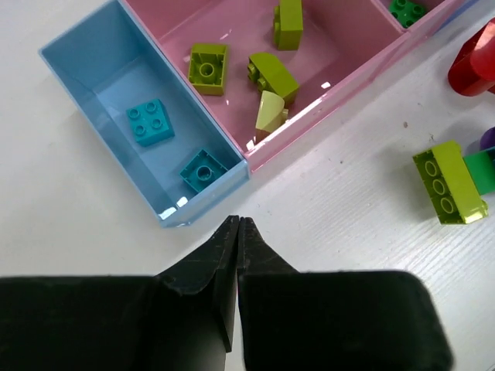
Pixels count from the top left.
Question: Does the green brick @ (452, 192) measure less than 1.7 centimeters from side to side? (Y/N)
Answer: N

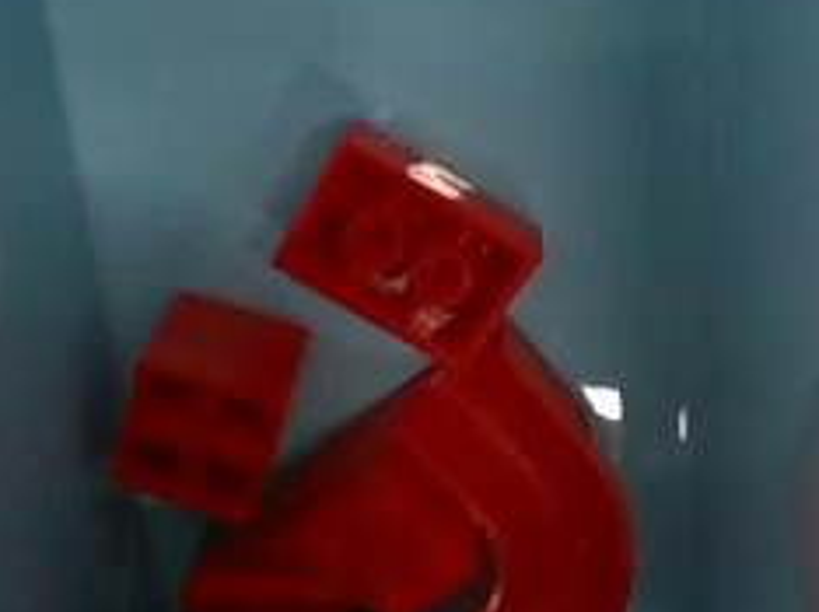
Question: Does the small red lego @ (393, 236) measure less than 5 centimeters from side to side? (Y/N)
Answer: Y

